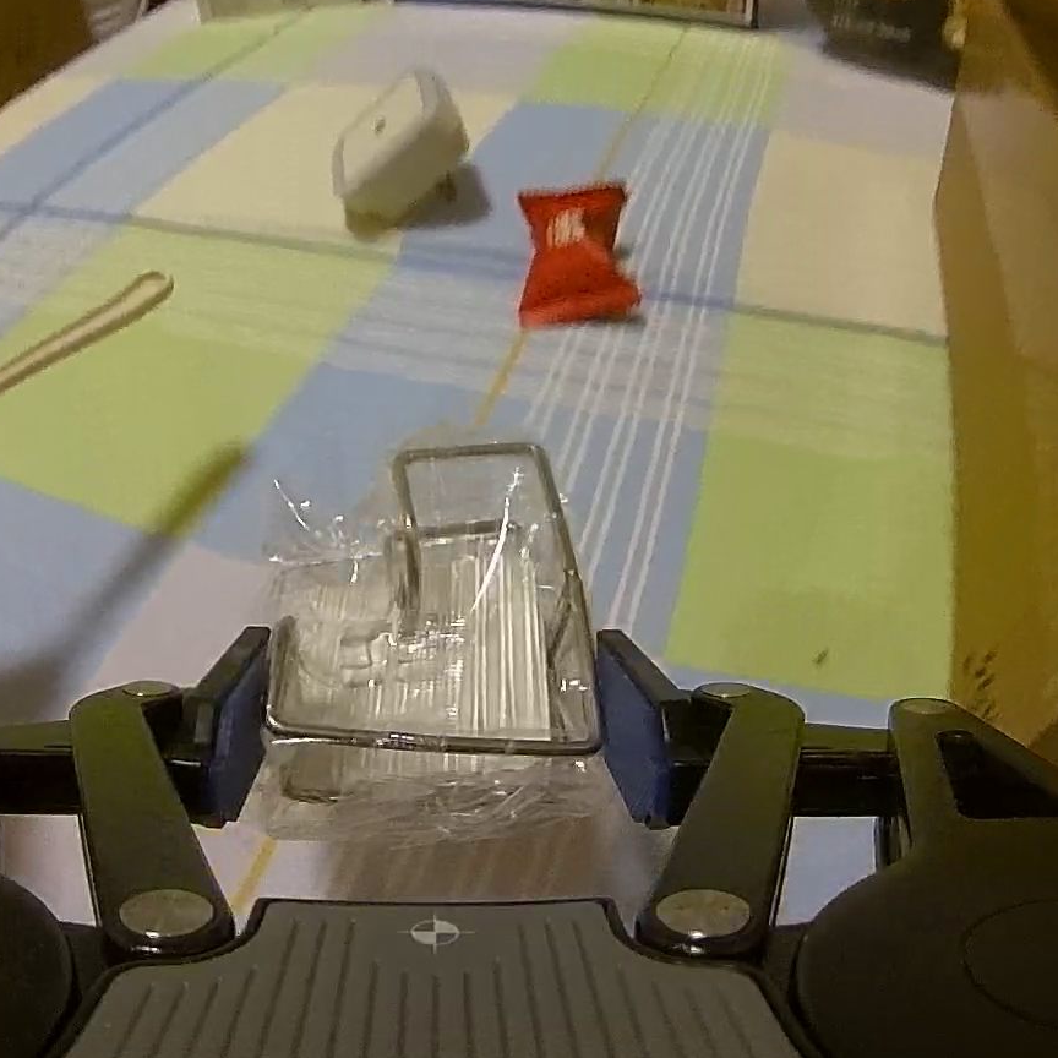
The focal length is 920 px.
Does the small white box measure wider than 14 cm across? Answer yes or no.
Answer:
no
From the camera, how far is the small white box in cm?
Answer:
Roughly 37.8 cm from the viewpoint.
